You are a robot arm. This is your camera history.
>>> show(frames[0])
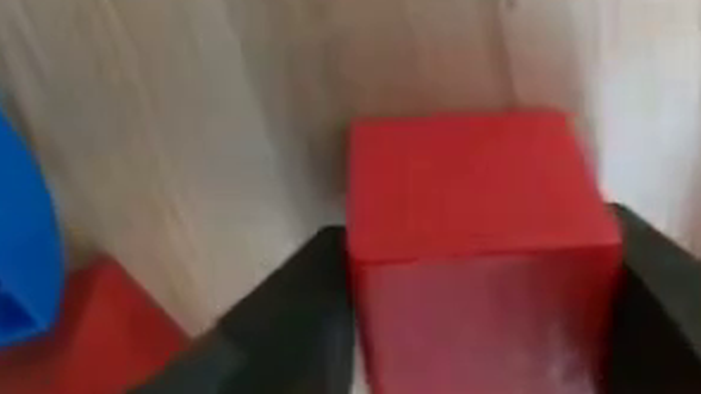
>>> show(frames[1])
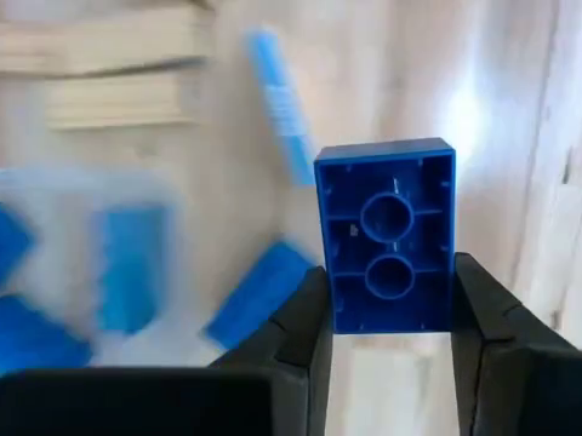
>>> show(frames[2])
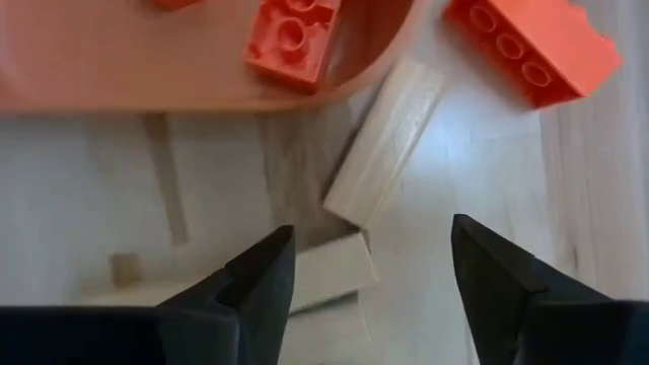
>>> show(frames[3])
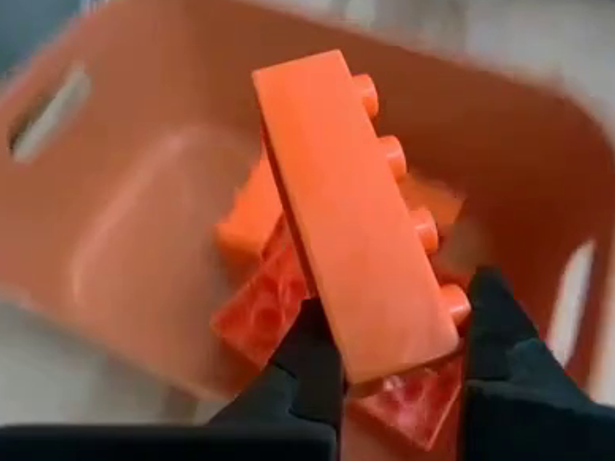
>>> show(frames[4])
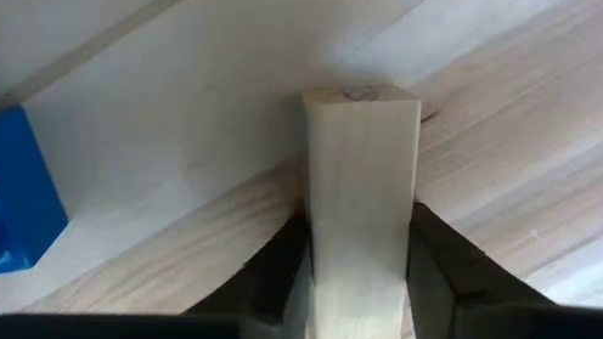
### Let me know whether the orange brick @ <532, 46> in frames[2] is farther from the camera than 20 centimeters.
no

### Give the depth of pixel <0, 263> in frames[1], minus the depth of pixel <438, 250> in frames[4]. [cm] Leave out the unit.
15.1

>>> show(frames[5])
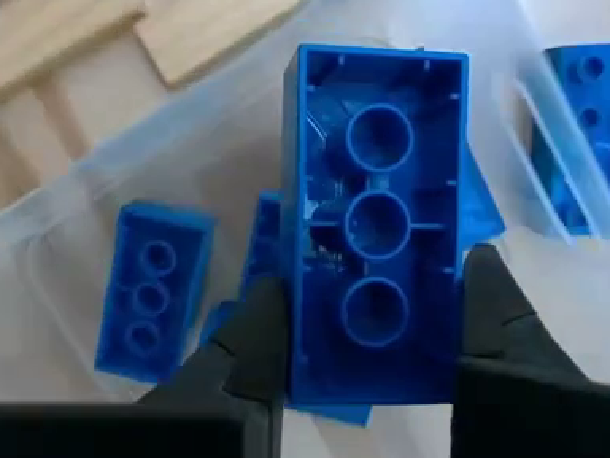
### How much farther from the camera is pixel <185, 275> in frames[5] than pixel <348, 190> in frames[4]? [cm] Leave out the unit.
9.4

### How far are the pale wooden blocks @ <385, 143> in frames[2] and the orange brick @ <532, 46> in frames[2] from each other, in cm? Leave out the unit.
6.6

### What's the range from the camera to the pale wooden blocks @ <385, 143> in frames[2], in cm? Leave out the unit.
14.8

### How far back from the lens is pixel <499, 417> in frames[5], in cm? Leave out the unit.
5.9

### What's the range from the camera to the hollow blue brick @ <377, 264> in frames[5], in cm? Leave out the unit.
9.5

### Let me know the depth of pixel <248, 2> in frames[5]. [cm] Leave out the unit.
17.1

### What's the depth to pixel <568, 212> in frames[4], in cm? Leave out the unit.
12.3

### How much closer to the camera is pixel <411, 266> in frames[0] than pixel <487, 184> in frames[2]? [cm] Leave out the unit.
7.2

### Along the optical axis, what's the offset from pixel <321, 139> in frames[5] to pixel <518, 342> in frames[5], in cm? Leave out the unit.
-2.8

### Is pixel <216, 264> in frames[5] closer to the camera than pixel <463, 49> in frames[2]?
no

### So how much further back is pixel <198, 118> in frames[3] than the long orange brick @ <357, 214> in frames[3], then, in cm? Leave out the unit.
16.9

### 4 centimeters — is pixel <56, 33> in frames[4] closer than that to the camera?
no

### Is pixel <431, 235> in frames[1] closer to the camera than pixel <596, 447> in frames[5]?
no

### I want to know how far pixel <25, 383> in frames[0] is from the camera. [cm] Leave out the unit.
10.7

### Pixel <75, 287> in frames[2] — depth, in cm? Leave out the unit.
17.2

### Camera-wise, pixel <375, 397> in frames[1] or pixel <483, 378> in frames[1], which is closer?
pixel <483, 378> in frames[1]

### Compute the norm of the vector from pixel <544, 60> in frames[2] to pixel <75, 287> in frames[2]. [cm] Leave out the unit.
24.3

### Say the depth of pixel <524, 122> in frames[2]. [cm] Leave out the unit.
15.3

